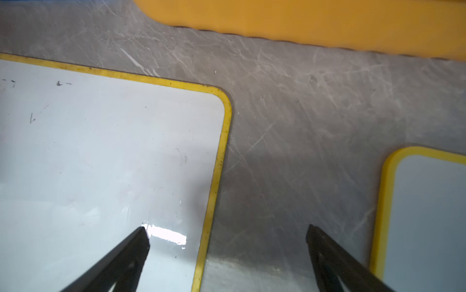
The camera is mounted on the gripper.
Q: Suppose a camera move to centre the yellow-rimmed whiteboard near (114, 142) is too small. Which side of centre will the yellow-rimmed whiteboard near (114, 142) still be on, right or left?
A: left
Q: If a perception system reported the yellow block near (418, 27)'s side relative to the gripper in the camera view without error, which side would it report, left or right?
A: right
